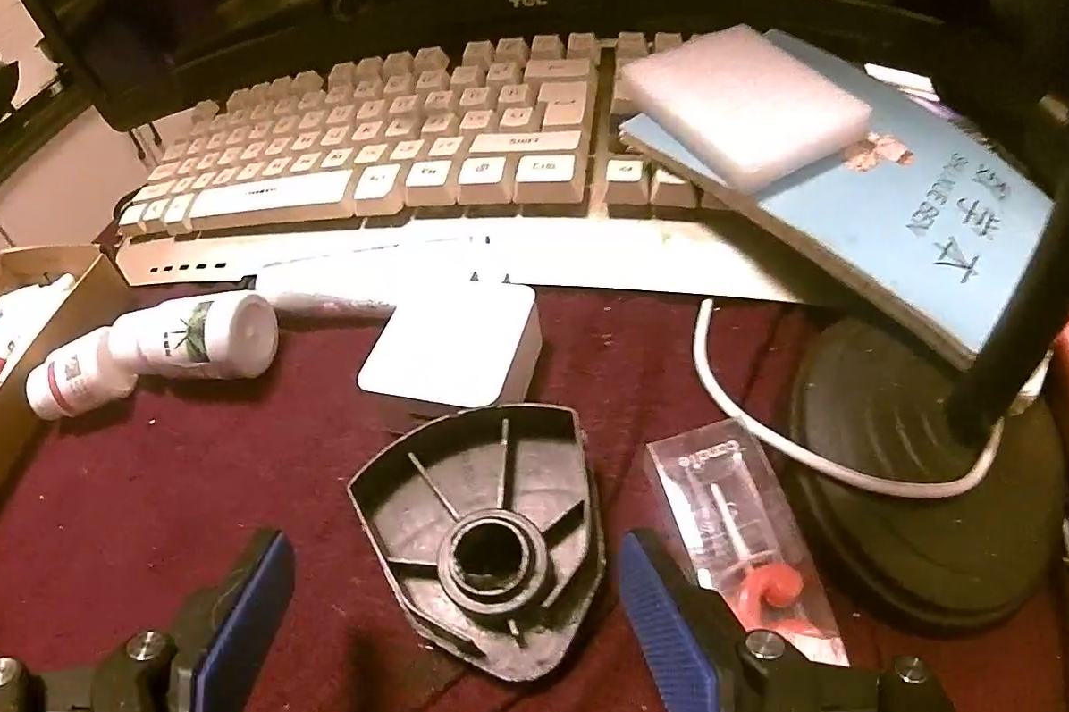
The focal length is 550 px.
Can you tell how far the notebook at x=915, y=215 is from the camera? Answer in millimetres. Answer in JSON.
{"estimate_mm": 127}
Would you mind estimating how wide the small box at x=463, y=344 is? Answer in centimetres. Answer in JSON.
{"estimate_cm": 5.6}
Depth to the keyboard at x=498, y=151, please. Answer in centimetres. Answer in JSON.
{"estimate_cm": 21.0}
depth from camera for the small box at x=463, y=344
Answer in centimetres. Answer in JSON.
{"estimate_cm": 16.3}
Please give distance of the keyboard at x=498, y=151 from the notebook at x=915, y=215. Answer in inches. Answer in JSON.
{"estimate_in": 6.4}
